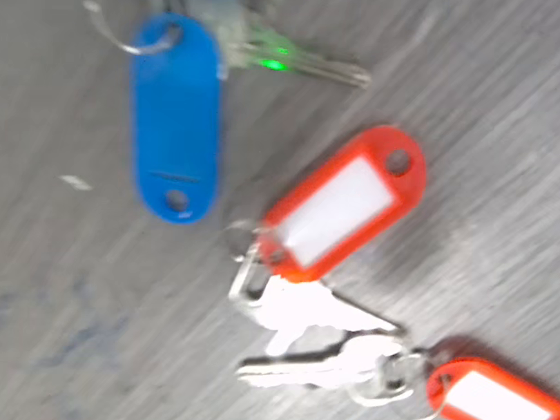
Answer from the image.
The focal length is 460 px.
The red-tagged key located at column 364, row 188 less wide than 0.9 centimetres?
No
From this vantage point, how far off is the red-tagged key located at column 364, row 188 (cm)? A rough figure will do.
About 12 centimetres.
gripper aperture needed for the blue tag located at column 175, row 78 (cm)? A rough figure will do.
That'd be about 2 centimetres.
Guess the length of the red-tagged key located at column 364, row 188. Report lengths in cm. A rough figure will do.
That's around 5 centimetres.
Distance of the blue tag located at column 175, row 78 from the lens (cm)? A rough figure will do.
11 centimetres from the camera.
